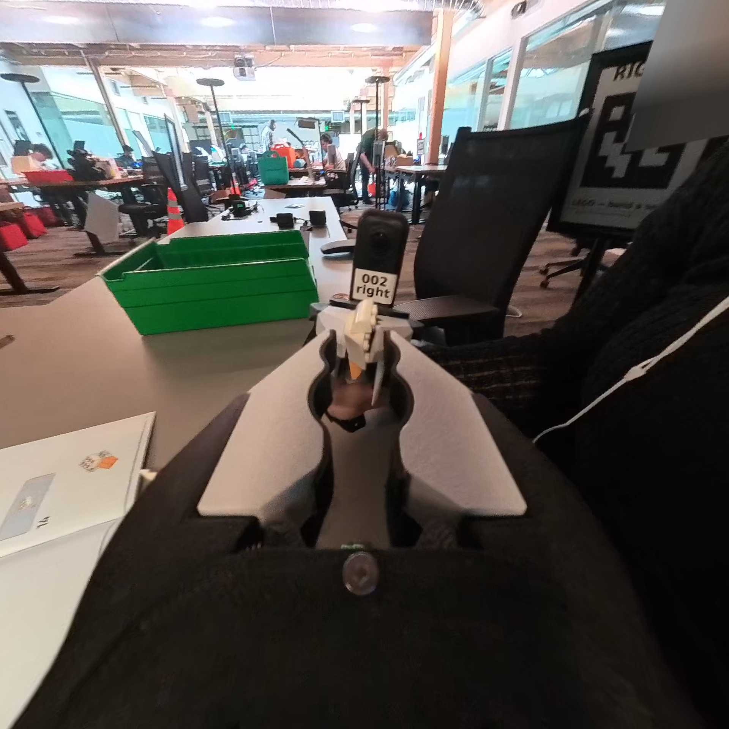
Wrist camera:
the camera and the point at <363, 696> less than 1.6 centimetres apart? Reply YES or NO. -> NO
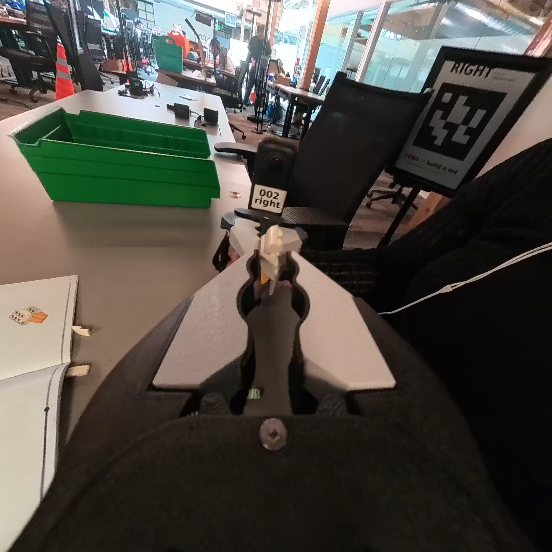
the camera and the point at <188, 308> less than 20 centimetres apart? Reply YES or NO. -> YES
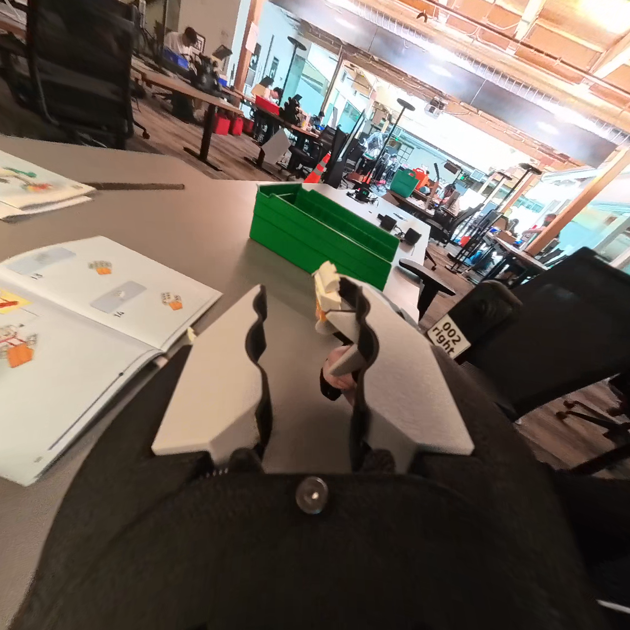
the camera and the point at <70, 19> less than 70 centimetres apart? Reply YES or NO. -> NO
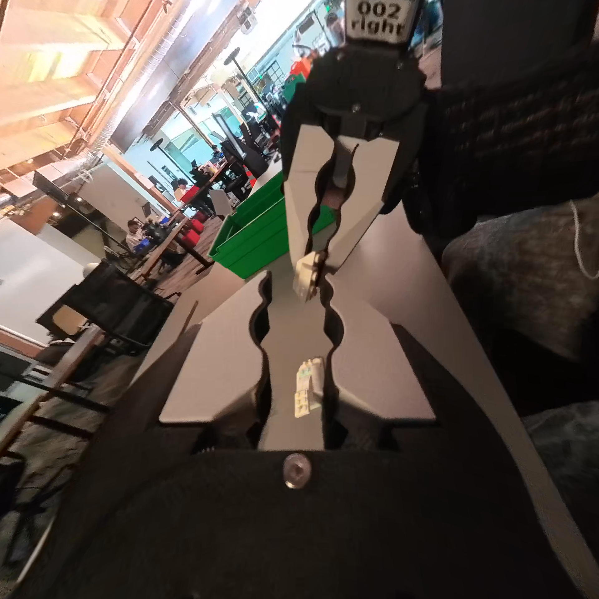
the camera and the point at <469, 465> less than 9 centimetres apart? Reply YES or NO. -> YES
